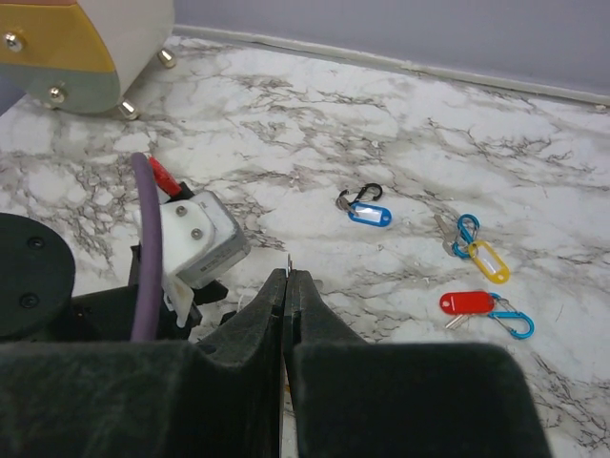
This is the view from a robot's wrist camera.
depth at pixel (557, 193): 16.3 in.
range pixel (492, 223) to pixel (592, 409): 7.3 in.
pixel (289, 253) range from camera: 16.2 in.
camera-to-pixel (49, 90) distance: 20.5 in.
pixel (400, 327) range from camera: 14.0 in.
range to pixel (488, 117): 19.0 in.
